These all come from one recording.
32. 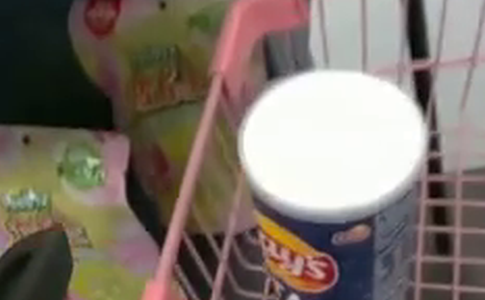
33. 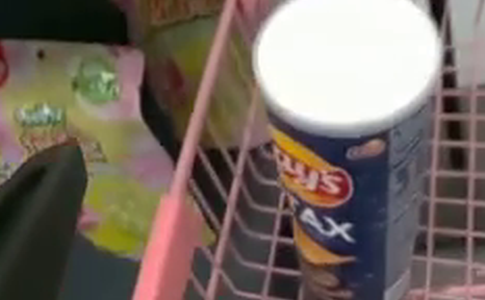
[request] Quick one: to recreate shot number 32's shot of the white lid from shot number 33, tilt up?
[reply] yes
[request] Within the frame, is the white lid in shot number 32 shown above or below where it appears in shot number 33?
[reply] below
